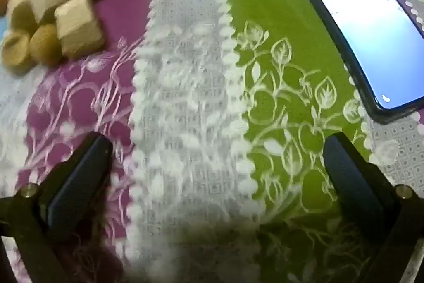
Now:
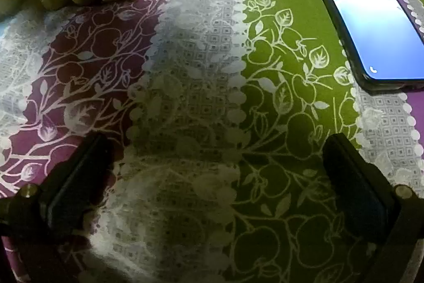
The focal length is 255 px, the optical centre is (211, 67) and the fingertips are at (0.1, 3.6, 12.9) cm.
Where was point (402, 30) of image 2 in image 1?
[406, 37]
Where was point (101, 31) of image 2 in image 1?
[74, 93]
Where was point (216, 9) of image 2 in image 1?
[202, 52]
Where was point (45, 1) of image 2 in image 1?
[9, 68]
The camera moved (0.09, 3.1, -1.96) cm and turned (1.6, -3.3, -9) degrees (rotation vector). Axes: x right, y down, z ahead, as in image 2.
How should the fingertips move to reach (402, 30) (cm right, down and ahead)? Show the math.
Match in image 1: (406, 37)
Lens distortion: too large to triangulate
Depth ≈ 14.2 cm
Right of the camera ≈ 13.6 cm
Down from the camera ≈ -2.6 cm
From the fingertips = (right, down, depth) - fingertips = (13.6, -2.6, 14.2) - (0.1, 3.6, 12.9) = (13.5, -6.2, 1.3) cm
Would closing now pinch that exact spot? no
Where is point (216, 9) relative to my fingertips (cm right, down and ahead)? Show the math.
Match in image 1: (202, 52)
Lens distortion: small
With the camera's turn undone = (202, 52) rotated by (-1.6, 3.3, 9) degrees = (219, 59)
Parallax in y = 59 - 9 = 50 px
Pixels from centre = 59 - 67 = -8 px
Depth = (focal length × move down - pixels from centre × move ahead) / parallax = (255 × 3.1 - (-8) × (-1.96)) / 50 = (790.5 - 15.68) / 50 = 774.82 / 50 = 15.5 cm
Right of the camera = (x - centre x) × depth / focal length = (216 - 211) × 15.5 / 255 = 0.3 cm
Down from the camera = (y - centre y) × depth / focal length = (9 - 67) × 15.5 / 255 = -3.5 cm
From the fingertips = (right, down, depth) - fingertips = (0.3, -3.5, 15.5) - (0.1, 3.6, 12.9) = (0.2, -7.1, 2.6) cm
Would closing now pinch that exact spot? no
